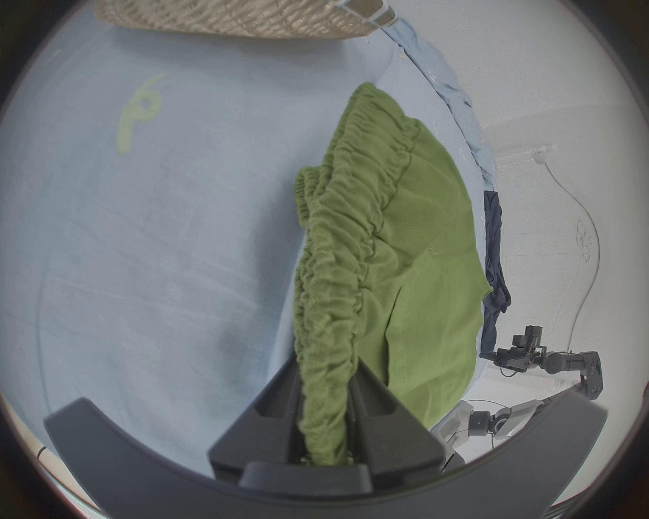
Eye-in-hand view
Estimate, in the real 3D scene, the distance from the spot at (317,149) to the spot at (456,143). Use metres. Approx. 0.490 metres
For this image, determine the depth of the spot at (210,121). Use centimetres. Approx. 6.8 centimetres
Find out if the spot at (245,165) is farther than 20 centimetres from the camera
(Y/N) N
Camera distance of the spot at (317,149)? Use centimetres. Approx. 10.3 centimetres
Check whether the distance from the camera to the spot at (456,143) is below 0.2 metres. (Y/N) N
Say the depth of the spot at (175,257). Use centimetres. Approx. 6.3 centimetres
